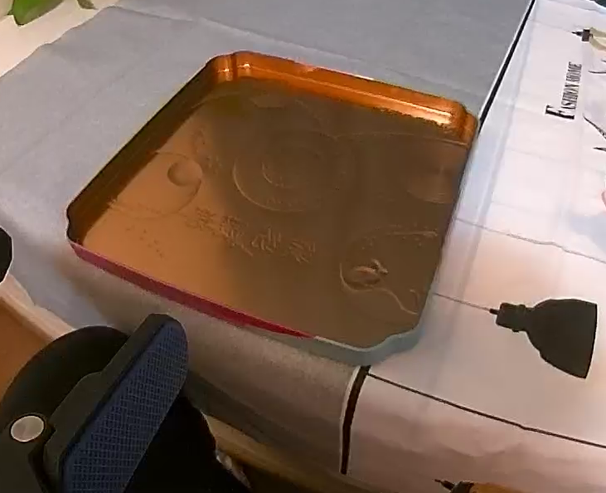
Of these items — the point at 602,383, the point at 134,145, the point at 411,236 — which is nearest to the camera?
the point at 602,383

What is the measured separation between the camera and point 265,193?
36.3cm

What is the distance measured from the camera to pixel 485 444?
24.9 cm

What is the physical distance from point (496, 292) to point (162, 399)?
0.795 ft

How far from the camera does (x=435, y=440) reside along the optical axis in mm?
261

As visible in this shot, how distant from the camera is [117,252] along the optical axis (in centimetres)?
33.4

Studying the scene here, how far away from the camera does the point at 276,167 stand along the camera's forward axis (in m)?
0.382

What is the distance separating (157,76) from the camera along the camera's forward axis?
0.474 meters

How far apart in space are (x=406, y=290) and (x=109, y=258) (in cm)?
19.7

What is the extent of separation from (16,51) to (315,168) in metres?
0.453

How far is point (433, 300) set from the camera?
0.300 m

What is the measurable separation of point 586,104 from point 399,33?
218 mm

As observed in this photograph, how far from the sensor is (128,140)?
1.251ft

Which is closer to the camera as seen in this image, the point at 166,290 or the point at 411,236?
the point at 166,290

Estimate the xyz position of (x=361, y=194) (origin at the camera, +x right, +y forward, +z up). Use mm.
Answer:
(42, 359, 37)

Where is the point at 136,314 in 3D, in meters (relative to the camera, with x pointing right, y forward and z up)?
(-0.110, 0.323, -0.046)

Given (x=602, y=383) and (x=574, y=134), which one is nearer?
(x=602, y=383)

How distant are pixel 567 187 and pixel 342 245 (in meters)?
0.183

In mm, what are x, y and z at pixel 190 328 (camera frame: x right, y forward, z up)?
(-69, 302, -50)

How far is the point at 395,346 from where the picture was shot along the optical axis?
274 millimetres

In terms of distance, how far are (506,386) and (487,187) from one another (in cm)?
16.1

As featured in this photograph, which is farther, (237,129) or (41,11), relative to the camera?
(41,11)

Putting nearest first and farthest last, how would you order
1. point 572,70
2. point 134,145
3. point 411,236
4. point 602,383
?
point 602,383 → point 411,236 → point 134,145 → point 572,70
